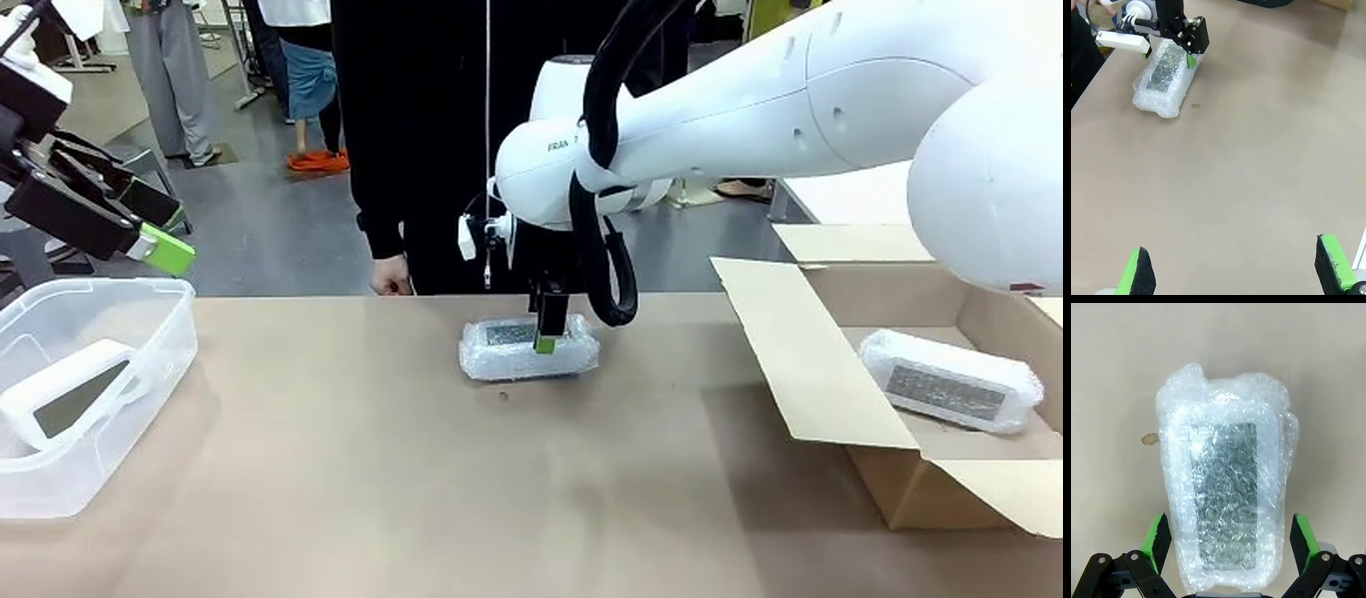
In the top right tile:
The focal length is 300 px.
how far the bubble-wrapped clock located at [1163, 81] from the spot at pixel [1085, 172]
(in cm)
approx. 21.8 centimeters
how far the spot at pixel [1273, 243] from the spot at pixel [1356, 102]
(in cm)
approx. 31.2 centimeters
how far the spot at pixel [1342, 155] from the spot at pixel [1249, 124]
(in cm)
approx. 17.3 centimeters
how far the spot at pixel [1146, 225] from the spot at pixel [1304, 103]
(in cm)
approx. 35.4 centimeters
